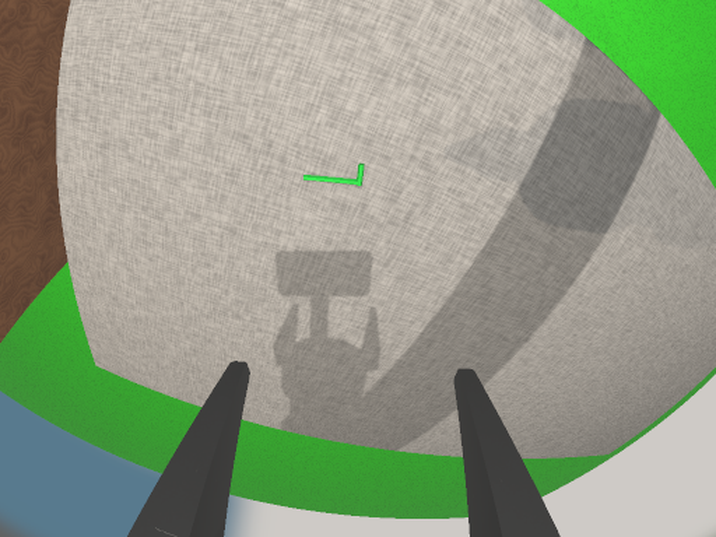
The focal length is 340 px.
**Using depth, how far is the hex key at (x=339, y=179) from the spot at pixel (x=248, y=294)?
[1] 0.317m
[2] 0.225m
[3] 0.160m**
[3] 0.160m

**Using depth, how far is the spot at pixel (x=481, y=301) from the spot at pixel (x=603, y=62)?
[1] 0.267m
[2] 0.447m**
[1] 0.267m

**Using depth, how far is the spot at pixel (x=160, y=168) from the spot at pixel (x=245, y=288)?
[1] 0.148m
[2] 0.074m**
[1] 0.148m

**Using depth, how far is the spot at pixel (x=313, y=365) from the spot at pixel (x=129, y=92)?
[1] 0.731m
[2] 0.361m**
[2] 0.361m

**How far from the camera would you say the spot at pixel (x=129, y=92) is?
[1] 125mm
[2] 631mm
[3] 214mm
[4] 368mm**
[3] 214mm

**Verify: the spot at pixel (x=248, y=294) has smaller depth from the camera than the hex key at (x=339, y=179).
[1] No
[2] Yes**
[1] No

